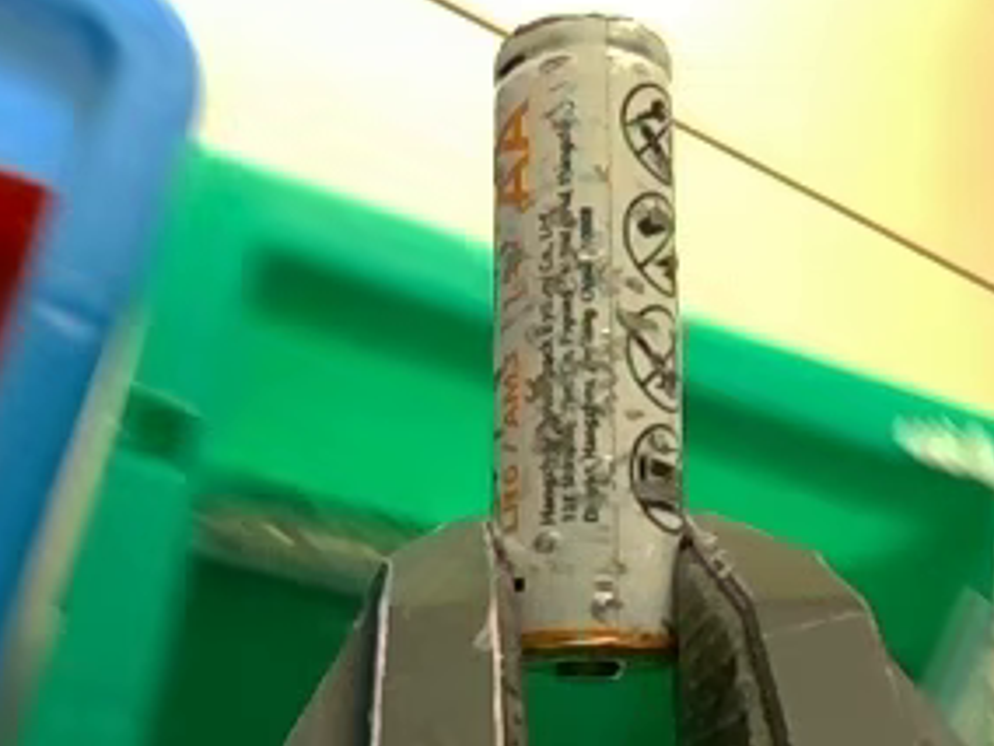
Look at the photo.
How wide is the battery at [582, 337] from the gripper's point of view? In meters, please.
0.014 m
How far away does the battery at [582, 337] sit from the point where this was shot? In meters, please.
0.100 m
